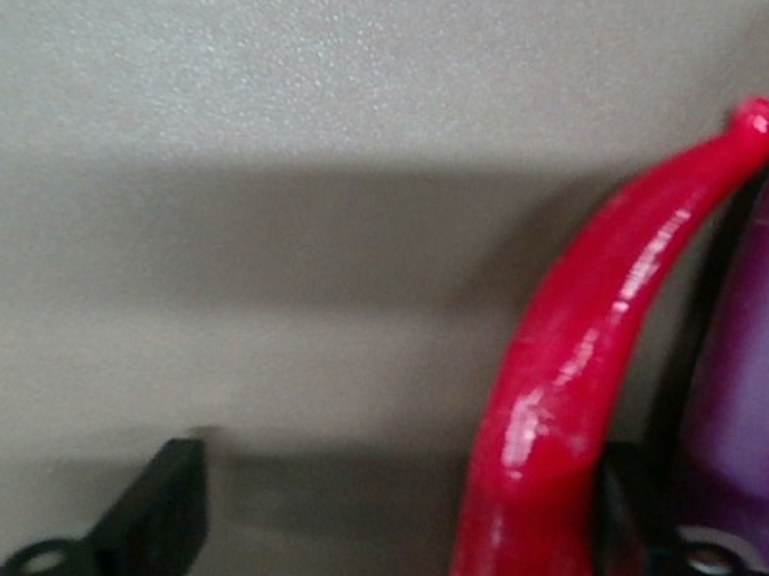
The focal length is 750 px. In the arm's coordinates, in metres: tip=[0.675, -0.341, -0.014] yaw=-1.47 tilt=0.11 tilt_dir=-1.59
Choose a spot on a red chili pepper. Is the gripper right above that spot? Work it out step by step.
Red chili pepper: pixel (523, 559)
Spot straight below the gripper: (402, 463)
Offset right in the picture ≈ 0.020 m
Offset up in the picture ≈ -0.003 m
Picture right, in the arm's axes = (cos(yaw), sin(yaw)) = (cos(-1.47), sin(-1.47)) = (0.101, -0.995)
Picture up, in the arm's axes = (-sin(yaw), cos(yaw)) = (0.995, 0.101)
Move = offset right × picture right + offset up × picture up = 0.020 × (0.101, -0.995) + (-0.003) × (0.995, 0.101) = (-0.001, -0.020) m
Target = tip + move = (0.675, -0.341) + (-0.001, -0.020) = (0.674, -0.361) m
Length of the move = √((-0.001)² + (-0.020)²) = 0.02002 m
Lined up (within 0.02 m)? 0.02002 ≥ 0.02, so no
